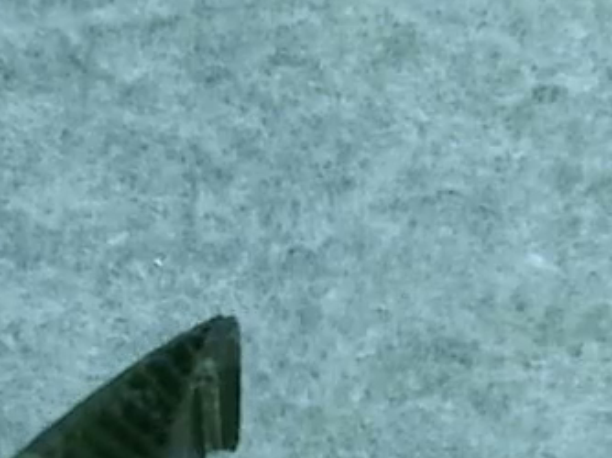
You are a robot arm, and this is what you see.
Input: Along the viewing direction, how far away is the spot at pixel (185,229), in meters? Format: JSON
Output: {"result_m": 0.145}
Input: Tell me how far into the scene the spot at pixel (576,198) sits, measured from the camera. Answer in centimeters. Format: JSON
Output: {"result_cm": 14.3}
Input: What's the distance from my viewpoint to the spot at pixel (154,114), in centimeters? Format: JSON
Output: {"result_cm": 14.2}
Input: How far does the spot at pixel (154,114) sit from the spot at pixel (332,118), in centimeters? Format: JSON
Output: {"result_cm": 3.1}
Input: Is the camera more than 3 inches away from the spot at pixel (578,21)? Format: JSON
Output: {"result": true}
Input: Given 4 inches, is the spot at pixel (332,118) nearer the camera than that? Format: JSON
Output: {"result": false}
